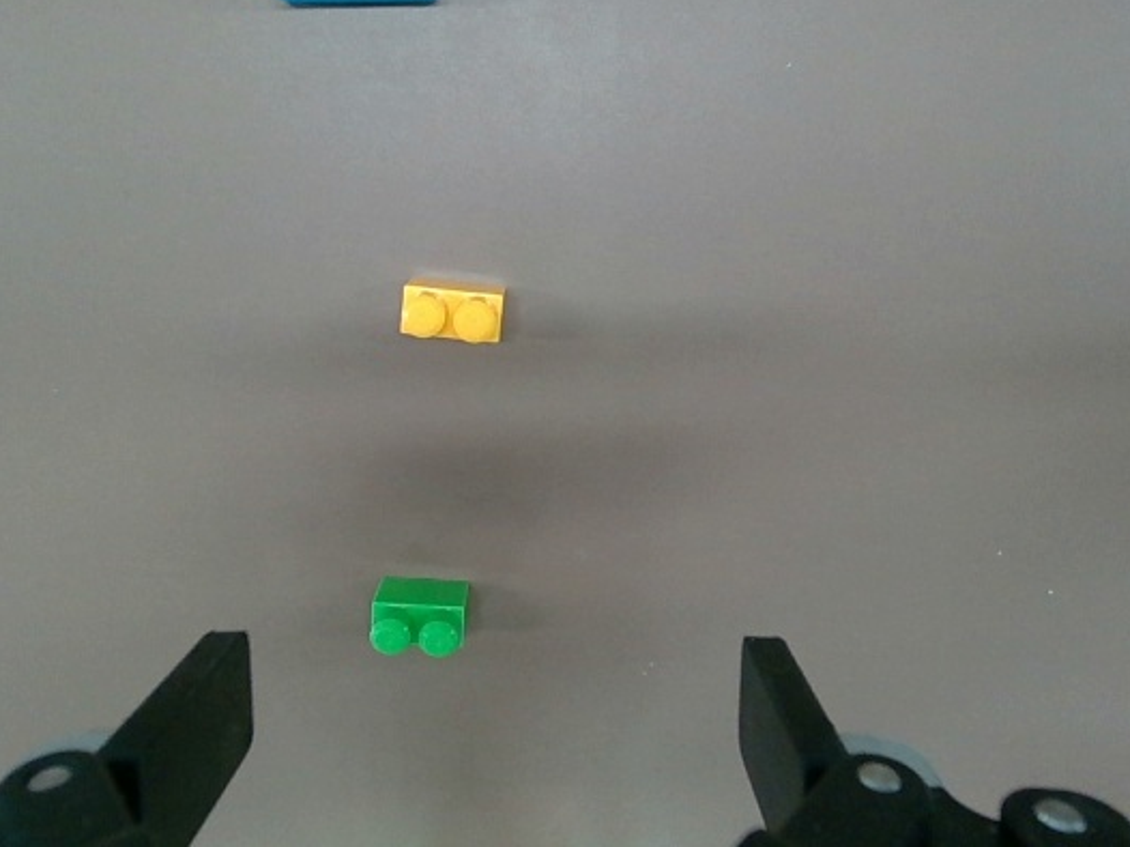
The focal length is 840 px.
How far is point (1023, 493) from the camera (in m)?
0.597
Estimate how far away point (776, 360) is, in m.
0.572
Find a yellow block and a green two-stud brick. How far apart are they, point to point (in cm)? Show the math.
Yellow block: at (456, 310), depth ≈ 51.9 cm
Green two-stud brick: at (424, 611), depth ≈ 56.3 cm
Difference in the image plane ≈ 20.4 cm
Depth difference = 56.3 − 51.9 = 4.4 cm
Distance = √(difference in the image plane² + depth difference²) = √(20.4² + 4.4²) = 20.9 cm
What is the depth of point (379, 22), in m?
0.520
